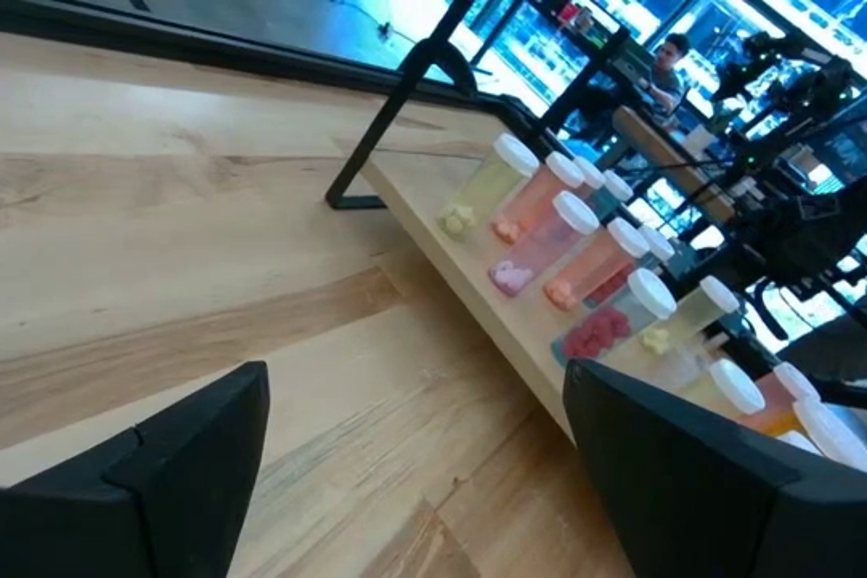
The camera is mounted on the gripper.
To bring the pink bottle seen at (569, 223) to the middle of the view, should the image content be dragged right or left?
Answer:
left
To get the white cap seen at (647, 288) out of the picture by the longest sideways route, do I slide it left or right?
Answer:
left
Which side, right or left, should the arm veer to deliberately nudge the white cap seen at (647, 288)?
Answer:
right
